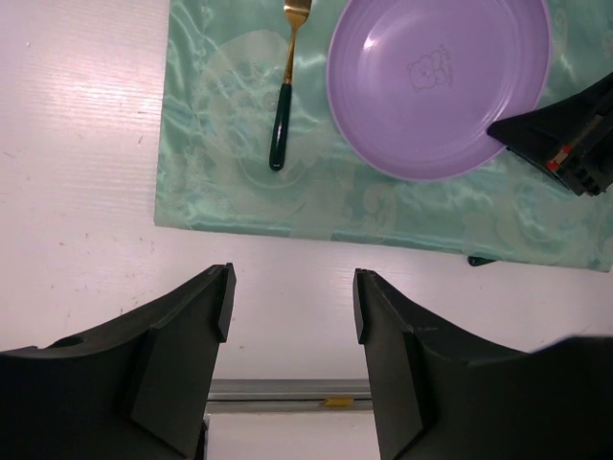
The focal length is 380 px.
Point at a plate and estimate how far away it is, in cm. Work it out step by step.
Location: (424, 72)
Opposite edges: (328, 90), (542, 90)
Size in pixels = 542 - 328 = 214 px
Actual size ≈ 22.0 cm
Distance = focal length * actual size / size in pixels = 380 * 22.0 / 214 = 39.1 cm
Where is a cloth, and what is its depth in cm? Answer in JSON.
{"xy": [503, 211], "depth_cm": 43.0}
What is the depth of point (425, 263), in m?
0.448
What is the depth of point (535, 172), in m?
0.423
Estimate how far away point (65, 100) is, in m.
0.335
